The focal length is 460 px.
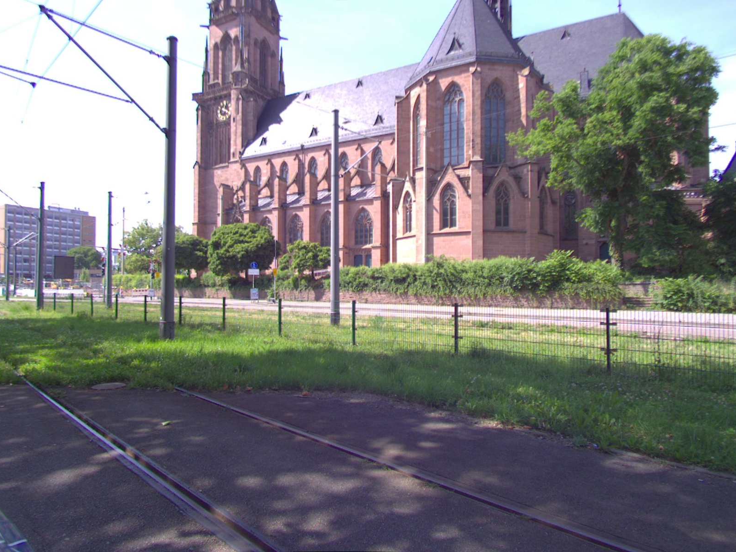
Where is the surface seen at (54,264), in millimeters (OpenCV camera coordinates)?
(-42506, -1523, 60085)

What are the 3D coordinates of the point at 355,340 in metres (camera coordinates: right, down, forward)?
(-0.33, 1.66, 12.24)

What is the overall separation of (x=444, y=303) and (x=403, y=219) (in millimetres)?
12970

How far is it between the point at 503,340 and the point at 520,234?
2876 cm

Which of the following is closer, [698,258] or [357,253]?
[698,258]

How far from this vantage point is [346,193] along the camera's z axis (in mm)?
57041

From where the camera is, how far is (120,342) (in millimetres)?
10866

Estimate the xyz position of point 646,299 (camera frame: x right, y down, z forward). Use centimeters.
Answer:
(1678, 136, 2869)

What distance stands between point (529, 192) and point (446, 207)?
6.92 metres

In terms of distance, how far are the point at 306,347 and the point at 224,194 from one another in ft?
197

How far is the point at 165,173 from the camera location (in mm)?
11228

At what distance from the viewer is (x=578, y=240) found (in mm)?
44632

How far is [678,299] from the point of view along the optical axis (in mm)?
26002

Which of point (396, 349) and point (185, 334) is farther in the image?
point (185, 334)

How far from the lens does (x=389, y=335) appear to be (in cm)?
1397

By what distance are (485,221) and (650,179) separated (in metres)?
12.8

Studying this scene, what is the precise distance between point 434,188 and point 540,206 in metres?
9.57

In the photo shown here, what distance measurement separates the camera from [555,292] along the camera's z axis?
2875 centimetres

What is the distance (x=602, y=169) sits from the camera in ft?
98.0

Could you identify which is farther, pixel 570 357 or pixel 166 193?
pixel 166 193

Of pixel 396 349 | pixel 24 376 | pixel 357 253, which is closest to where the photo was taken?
pixel 24 376

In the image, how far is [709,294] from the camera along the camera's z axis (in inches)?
990

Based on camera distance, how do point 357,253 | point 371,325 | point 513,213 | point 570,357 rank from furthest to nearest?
point 357,253 → point 513,213 → point 371,325 → point 570,357
